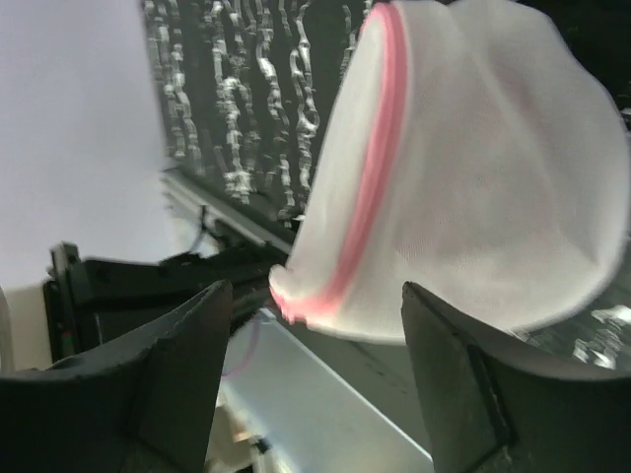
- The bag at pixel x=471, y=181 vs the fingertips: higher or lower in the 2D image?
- Higher.
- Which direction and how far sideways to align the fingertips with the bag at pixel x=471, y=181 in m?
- Right: 0.083 m.
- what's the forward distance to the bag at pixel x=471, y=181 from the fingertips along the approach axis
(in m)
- 0.075 m.
